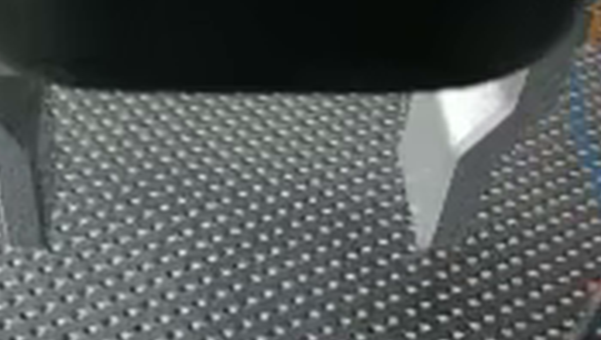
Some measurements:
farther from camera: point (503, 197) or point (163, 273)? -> Point (503, 197) is farther.
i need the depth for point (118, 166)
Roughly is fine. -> Looks like 29 in.
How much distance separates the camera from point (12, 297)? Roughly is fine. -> Point (12, 297) sits about 24 in away.
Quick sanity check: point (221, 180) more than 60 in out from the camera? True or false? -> False.
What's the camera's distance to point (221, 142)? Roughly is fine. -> Around 31 in.
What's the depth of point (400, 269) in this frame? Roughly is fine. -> It's about 28 in away.
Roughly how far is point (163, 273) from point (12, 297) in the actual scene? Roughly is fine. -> I get 4 in.
